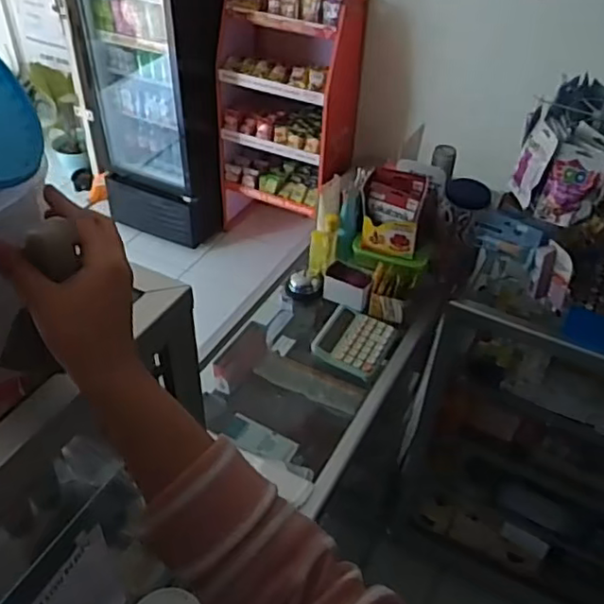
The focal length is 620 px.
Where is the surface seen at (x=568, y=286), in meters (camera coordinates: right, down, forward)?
(0.546, -0.031, 1.275)

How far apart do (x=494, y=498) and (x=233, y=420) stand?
99.6 cm

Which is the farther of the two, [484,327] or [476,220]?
[484,327]

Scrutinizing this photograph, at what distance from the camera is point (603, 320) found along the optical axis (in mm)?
1274

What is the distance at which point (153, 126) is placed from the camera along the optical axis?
280.8cm

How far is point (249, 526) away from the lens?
1.346 ft

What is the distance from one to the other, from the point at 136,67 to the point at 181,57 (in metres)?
0.23

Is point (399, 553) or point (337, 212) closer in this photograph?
point (337, 212)

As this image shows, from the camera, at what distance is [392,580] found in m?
2.11

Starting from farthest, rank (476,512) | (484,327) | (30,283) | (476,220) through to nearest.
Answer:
(476,512) → (484,327) → (476,220) → (30,283)

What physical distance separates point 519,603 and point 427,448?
671 millimetres

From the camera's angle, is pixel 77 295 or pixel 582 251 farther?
pixel 582 251

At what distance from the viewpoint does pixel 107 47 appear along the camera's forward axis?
2614mm

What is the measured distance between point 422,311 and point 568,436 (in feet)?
1.99

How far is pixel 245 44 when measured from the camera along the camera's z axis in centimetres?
255.7

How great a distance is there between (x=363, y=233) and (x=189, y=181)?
1.76m

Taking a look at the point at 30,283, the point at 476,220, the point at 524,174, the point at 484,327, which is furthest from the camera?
the point at 484,327

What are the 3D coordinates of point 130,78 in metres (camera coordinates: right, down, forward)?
(-0.752, -0.981, 2.718)

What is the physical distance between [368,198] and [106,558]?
2.773ft

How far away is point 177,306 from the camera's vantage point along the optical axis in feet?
1.89

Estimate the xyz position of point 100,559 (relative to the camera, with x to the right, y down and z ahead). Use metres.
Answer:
(-0.206, 0.262, 0.628)

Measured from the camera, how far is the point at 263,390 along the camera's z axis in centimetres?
134.0

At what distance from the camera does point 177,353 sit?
60.1 centimetres
